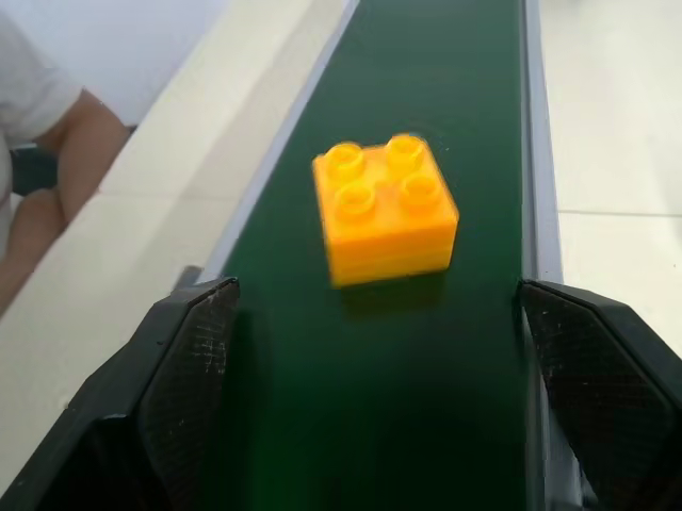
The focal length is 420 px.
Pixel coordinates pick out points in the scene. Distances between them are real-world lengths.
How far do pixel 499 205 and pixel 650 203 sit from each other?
148 millimetres

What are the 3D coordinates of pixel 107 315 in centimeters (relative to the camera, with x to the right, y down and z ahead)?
(-11.3, 2.8, 20.2)

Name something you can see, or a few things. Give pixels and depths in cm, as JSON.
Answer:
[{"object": "small yellow-orange block", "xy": [386, 210], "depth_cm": 9.9}]

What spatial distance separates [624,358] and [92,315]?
21.5 centimetres

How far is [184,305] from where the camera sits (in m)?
0.075

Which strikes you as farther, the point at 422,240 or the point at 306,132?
the point at 306,132

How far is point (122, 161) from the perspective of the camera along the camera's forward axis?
282 mm

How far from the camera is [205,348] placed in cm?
7.8

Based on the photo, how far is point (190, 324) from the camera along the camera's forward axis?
0.072 m

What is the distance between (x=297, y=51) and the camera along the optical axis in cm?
34.6

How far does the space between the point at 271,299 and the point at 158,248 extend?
0.143 m

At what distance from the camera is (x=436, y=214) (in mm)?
96

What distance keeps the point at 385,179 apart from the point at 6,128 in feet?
1.822

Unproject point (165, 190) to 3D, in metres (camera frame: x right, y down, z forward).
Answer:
(-0.108, -0.042, 0.257)

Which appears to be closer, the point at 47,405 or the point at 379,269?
the point at 379,269

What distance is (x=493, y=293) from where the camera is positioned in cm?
10.4

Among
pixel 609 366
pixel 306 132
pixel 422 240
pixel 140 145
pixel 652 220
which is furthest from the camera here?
pixel 140 145

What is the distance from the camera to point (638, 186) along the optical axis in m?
0.220
